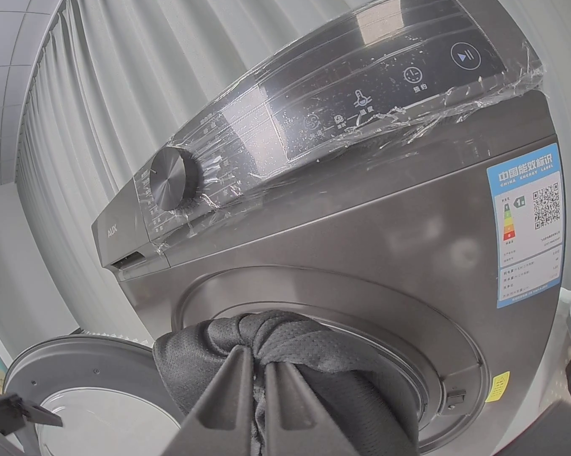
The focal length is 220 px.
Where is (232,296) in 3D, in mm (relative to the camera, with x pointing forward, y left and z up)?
(241, 60, -79)

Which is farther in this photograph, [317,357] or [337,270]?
[337,270]

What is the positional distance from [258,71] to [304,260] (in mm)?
150

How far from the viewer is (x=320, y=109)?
0.423 feet

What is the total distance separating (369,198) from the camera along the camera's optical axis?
14.3 cm

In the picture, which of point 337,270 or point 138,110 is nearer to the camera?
point 337,270

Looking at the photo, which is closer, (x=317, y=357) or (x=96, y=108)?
(x=317, y=357)

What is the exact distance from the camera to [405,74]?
0.10 metres

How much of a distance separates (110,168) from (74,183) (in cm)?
63.3

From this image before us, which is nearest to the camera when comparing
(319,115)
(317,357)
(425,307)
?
(317,357)

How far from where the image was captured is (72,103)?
93.4 cm

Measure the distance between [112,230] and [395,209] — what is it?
36.1cm

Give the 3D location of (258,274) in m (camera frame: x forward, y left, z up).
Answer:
(0.214, 0.026, -0.046)

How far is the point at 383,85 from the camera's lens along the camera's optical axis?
0.11m

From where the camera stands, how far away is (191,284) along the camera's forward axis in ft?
0.79

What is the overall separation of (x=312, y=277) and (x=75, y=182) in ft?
6.10

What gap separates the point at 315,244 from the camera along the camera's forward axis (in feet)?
0.55

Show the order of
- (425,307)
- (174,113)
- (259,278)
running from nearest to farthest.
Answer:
(425,307) → (259,278) → (174,113)

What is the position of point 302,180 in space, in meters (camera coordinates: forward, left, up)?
(0.149, -0.012, 0.032)

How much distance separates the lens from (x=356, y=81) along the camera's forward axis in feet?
0.38

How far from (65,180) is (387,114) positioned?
2131 millimetres

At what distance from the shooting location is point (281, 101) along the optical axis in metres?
0.14

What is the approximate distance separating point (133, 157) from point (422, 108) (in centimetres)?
114.5
